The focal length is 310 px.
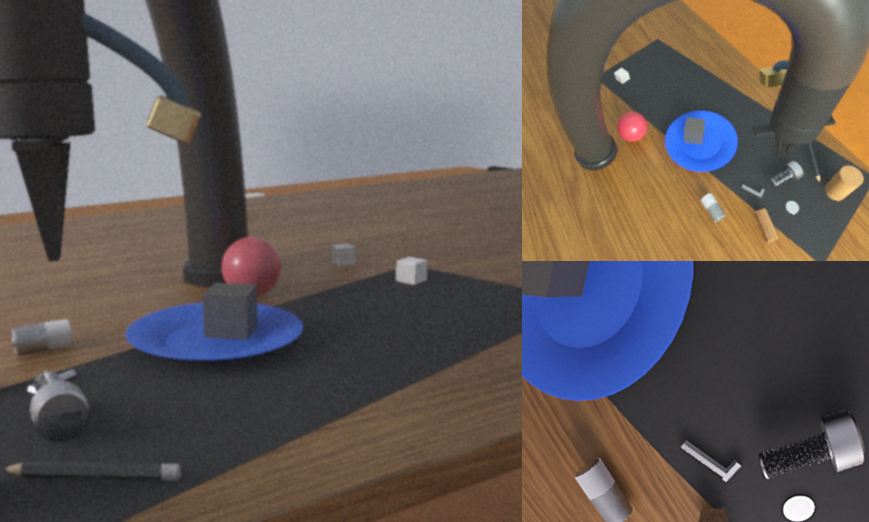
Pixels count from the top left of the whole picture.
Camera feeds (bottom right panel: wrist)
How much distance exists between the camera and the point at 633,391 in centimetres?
21.9

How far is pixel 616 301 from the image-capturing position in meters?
0.200

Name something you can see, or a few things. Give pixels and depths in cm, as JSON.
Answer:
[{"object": "coin", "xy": [798, 508], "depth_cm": 21.9}, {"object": "bolt", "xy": [820, 447], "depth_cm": 17.8}, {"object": "hex key", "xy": [711, 462], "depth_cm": 21.7}, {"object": "battery", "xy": [604, 492], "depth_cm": 22.2}, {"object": "plate", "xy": [615, 291], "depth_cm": 19.9}]

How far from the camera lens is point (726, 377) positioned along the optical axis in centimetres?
20.5

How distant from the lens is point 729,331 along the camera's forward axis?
0.644ft

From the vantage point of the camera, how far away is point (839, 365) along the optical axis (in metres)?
0.188

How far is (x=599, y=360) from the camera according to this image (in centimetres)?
20.8

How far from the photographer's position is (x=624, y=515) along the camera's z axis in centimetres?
22.7
